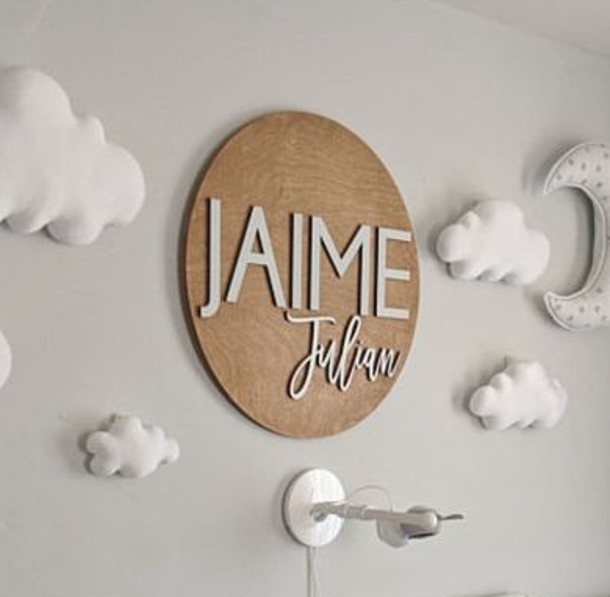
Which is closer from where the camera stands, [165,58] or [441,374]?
[165,58]

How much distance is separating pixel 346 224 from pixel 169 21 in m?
0.51

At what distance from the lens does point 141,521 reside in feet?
6.33

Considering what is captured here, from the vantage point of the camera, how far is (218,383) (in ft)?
6.63

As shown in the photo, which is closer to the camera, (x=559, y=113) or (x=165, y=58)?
(x=165, y=58)

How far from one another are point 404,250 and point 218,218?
0.46 m

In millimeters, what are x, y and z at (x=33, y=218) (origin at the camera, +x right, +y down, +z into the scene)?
(-413, -122, 1775)

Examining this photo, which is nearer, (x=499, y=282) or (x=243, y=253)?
(x=243, y=253)

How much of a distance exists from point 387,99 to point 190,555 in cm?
98

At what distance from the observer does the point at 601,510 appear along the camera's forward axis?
2.73 m

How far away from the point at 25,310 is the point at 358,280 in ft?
2.26

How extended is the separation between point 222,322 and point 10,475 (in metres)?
0.46

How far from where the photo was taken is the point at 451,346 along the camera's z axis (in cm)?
242

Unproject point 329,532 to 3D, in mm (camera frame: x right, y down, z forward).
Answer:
(46, 439, 2152)

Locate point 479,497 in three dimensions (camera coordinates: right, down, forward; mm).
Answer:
(374, 428, 2458)

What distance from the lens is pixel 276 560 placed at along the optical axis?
82.9 inches

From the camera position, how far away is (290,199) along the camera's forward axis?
214 cm

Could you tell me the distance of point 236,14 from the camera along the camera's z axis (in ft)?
6.88

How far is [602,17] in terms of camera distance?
8.17ft

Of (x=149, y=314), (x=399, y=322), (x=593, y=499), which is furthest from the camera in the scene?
(x=593, y=499)

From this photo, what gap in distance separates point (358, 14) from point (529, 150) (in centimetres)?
55

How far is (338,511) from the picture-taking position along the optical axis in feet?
6.90

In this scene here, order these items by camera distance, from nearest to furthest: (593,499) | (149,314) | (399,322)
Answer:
1. (149,314)
2. (399,322)
3. (593,499)
